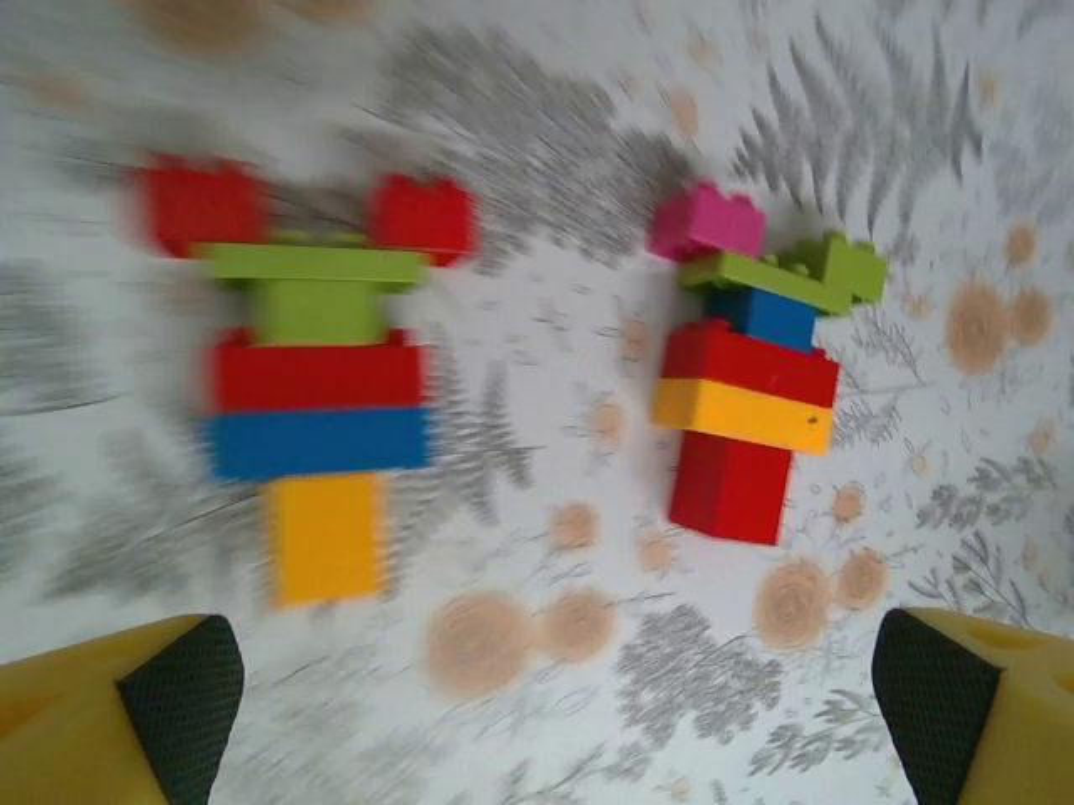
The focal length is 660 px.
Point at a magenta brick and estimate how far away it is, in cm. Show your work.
Location: (698, 222)
Endpoints: (653, 224), (764, 216)
Size in pixels = √((764 − 653)² + (224 − 216)²) = 111 px
Real size ≈ 4.2 cm
Depth = focal length × real size ÷ size in pixels = 660 × 4.2 ÷ 111 = 25.0 cm
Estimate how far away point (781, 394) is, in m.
0.250
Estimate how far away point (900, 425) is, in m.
0.315
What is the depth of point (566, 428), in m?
0.254
